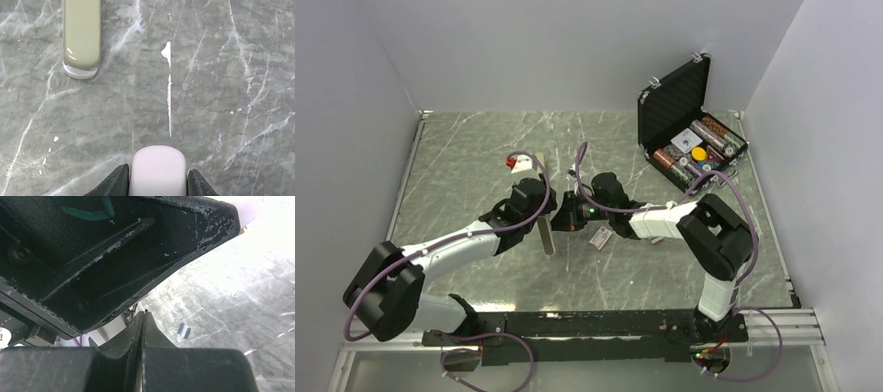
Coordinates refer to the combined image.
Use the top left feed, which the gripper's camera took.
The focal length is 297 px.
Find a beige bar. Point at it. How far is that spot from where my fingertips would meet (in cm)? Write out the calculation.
Where the fingertips would meet: pixel (159, 175), depth ≈ 14.9 cm
Beige bar: pixel (81, 18), depth ≈ 22.7 cm
Ahead = object depth - fingertip depth = 22.7 - 14.9 = 7.8 cm
Right of the fingertips ≈ -6.4 cm
Down from the fingertips ≈ -11.2 cm
Total distance = √(ahead² + right² + down²) = √(7.8² + (-6.4)² + (-11.2)²) = 15.1 cm
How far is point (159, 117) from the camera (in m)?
0.28
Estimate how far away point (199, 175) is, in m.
0.13
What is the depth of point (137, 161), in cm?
14.0
